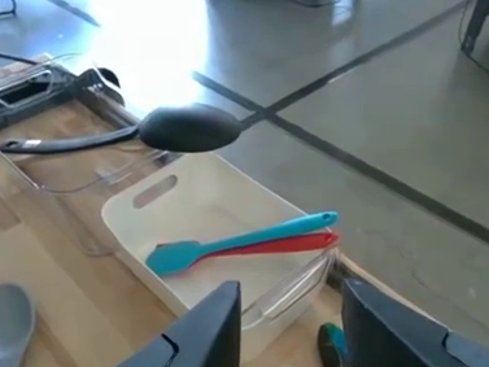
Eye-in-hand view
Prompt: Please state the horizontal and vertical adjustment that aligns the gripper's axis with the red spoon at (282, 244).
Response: 1.0 centimetres right, 9.3 centimetres down

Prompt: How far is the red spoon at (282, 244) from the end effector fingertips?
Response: approximately 28.0 centimetres

